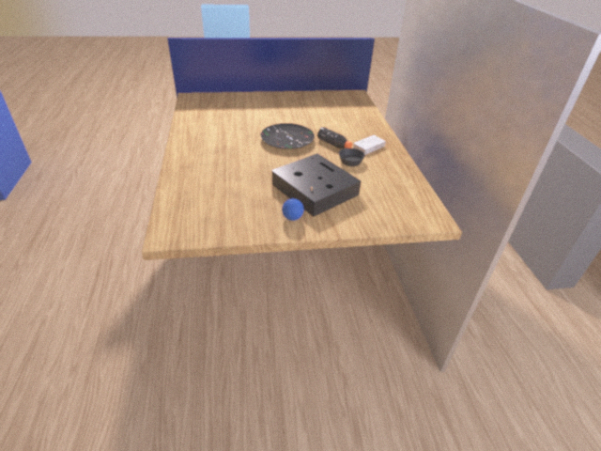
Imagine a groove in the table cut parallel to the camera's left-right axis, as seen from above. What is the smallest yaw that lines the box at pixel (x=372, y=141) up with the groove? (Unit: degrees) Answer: 40
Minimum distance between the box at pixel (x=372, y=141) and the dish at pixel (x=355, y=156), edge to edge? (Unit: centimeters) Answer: 2.9
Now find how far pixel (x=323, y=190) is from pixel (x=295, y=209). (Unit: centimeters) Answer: 12.3
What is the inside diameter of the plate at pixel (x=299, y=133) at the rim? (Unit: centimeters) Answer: 19.6
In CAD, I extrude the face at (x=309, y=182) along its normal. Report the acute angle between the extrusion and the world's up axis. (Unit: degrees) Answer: 2
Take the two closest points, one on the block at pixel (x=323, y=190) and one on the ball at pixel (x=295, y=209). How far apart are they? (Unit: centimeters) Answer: 2.2
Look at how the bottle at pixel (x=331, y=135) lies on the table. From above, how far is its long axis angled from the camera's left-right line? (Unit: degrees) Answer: 44
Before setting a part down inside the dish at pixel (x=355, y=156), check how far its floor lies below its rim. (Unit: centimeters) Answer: 2.3
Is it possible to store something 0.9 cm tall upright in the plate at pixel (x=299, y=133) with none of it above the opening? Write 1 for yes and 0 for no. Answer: 1
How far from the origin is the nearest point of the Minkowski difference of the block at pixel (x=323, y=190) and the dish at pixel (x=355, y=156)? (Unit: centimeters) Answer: 7.7
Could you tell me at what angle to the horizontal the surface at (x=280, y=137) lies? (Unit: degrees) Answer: 0
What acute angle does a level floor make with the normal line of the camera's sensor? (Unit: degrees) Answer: 39
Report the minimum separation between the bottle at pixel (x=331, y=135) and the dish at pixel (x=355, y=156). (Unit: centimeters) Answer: 1.1
